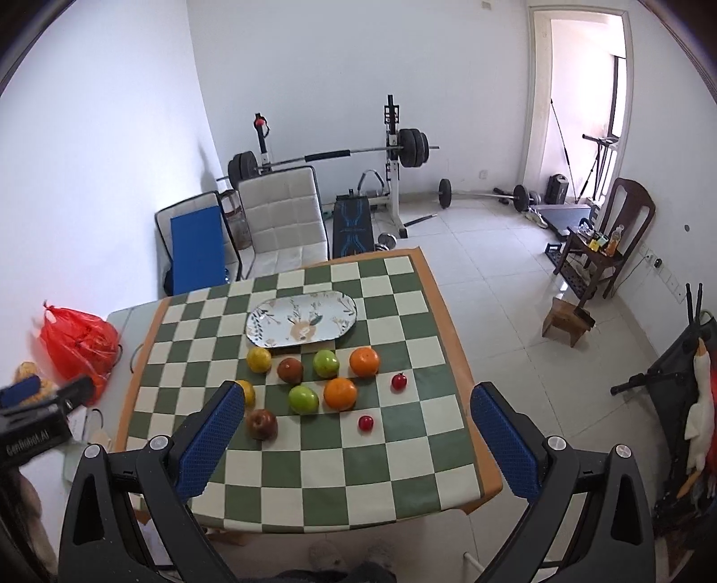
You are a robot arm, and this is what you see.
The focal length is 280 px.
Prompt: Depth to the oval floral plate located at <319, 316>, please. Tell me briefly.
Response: About 0.682 metres from the camera.

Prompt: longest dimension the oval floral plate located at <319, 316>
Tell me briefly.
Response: 0.282 metres end to end.

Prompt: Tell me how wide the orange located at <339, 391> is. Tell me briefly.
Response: I'd put it at 0.064 metres.

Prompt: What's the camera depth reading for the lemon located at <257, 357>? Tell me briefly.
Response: Close to 0.567 metres.

